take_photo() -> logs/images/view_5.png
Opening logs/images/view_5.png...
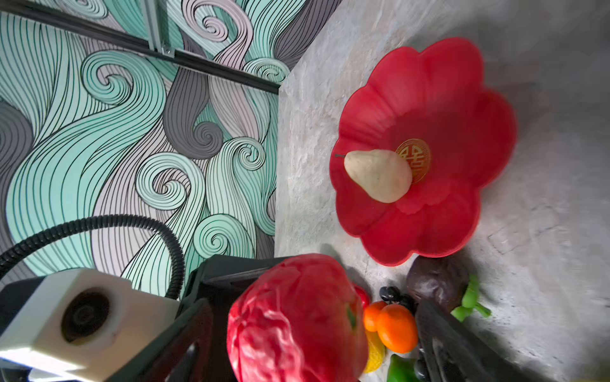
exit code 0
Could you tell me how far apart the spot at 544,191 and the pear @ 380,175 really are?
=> About 5.7 in.
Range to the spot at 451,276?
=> The depth is 8.1 in.
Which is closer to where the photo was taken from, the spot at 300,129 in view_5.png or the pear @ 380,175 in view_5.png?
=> The pear @ 380,175 in view_5.png is in front.
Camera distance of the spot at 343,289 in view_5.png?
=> Roughly 4.1 in from the viewpoint.
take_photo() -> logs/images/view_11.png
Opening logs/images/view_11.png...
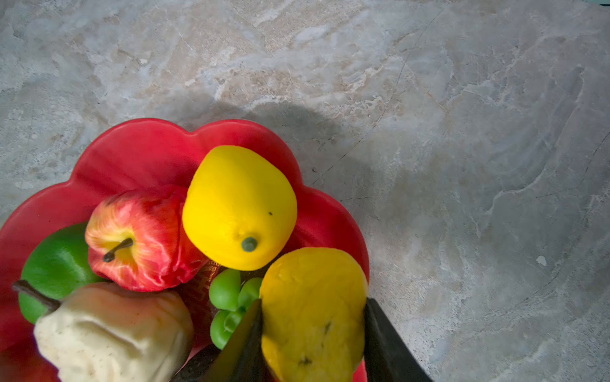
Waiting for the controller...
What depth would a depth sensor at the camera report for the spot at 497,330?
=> It's roughly 6.9 in from the lens.
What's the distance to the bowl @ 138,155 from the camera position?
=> That's 6.2 in.
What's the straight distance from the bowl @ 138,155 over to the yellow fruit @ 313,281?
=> Just about 6.3 in.
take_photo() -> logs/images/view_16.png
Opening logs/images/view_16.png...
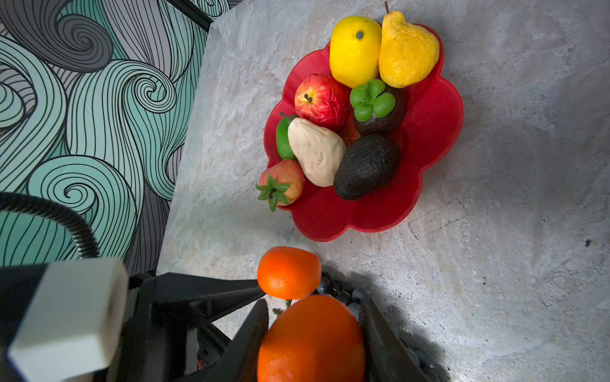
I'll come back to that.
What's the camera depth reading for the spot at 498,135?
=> I'd estimate 8.2 in.
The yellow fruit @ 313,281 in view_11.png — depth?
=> The yellow fruit @ 313,281 in view_11.png sits about 3.3 in away.
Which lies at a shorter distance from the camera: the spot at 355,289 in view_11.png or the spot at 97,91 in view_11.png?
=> I'd say the spot at 355,289 in view_11.png.
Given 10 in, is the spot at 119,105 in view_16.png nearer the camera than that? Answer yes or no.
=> no
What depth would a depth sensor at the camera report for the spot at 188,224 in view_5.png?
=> Somewhere near 26.6 in.
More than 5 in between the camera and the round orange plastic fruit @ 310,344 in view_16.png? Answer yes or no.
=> no
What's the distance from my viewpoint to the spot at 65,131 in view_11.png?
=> Roughly 8.1 in from the viewpoint.
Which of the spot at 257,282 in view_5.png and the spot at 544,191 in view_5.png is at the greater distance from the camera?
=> The spot at 544,191 in view_5.png is deeper.
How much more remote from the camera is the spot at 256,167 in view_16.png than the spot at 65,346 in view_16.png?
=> 13.6 in behind.
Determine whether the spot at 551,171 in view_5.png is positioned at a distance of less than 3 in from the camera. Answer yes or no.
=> no
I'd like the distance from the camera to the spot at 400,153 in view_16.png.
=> The camera is 9.8 in from the spot at 400,153 in view_16.png.
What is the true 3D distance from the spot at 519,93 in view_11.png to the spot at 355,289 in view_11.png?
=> Somewhere around 9.7 in.
